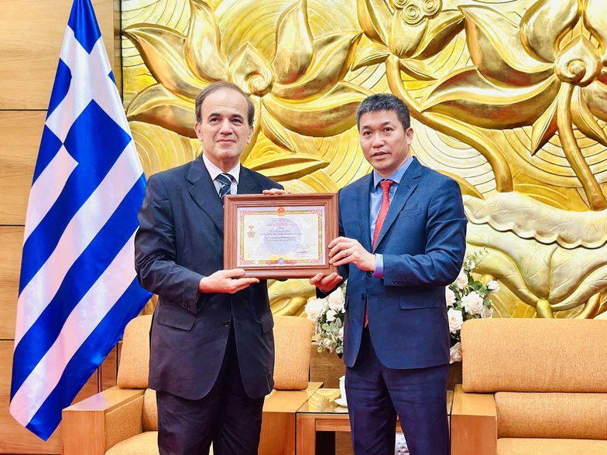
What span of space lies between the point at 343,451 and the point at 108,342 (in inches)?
55.0

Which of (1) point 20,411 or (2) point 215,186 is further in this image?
(1) point 20,411

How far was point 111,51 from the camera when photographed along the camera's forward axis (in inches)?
158

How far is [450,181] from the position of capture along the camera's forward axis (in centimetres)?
237

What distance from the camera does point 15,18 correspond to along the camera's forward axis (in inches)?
157

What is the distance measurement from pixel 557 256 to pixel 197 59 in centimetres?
230

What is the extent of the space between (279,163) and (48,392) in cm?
175

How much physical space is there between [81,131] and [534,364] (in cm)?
261

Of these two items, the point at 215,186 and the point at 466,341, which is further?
the point at 466,341

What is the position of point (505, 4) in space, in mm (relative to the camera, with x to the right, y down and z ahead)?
(1082, -1198, 3700)

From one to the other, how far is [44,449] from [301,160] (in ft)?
7.29

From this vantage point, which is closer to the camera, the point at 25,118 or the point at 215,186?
the point at 215,186

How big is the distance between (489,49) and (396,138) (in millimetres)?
1620

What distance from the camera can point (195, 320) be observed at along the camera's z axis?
82.7 inches

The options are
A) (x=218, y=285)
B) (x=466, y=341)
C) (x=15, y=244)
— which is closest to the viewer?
(x=218, y=285)

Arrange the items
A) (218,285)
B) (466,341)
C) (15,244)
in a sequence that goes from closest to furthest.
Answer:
(218,285), (466,341), (15,244)

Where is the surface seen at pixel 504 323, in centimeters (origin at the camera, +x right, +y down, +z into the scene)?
(97, 47, 335)

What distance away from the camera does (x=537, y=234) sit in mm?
3641

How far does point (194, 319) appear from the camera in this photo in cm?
210

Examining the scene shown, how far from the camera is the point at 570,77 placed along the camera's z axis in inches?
142

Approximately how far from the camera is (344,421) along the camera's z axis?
2.95 metres

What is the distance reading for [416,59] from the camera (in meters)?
3.80

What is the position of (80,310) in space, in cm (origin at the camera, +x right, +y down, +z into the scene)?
(-118, 44, 363)
